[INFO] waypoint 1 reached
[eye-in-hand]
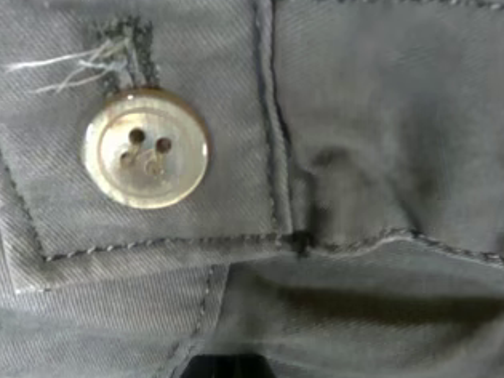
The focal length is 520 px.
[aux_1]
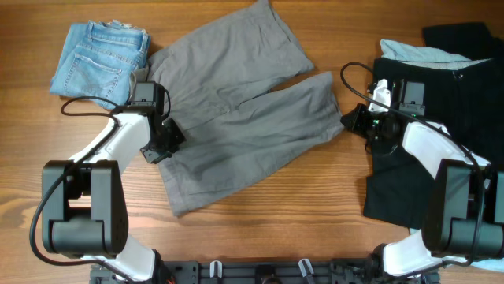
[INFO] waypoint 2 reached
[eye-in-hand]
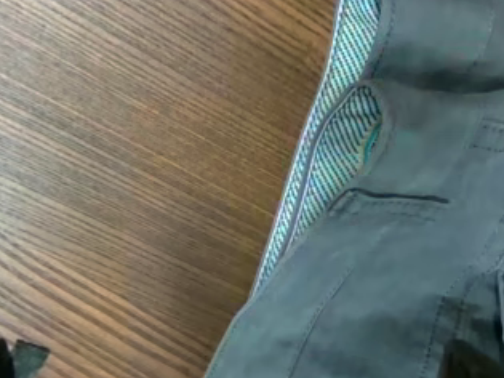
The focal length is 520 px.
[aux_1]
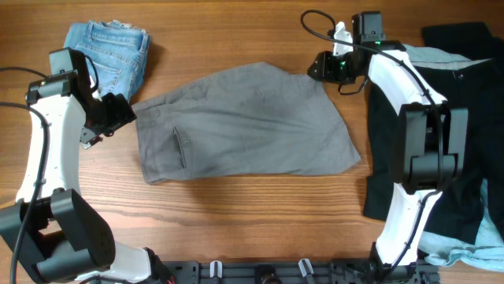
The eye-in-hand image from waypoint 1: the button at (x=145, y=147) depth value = 7.5cm
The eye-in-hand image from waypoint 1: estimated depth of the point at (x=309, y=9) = 7.3cm
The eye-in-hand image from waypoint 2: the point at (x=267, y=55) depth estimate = 19.3cm
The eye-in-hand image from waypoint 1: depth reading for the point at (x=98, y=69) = 7.1cm
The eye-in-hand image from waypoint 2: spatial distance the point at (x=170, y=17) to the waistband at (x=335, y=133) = 7.4cm
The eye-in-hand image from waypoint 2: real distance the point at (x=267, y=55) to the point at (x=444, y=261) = 11.2cm
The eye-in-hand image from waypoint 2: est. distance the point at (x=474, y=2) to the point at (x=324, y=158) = 7.7cm
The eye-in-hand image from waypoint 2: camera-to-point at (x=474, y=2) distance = 18.7cm
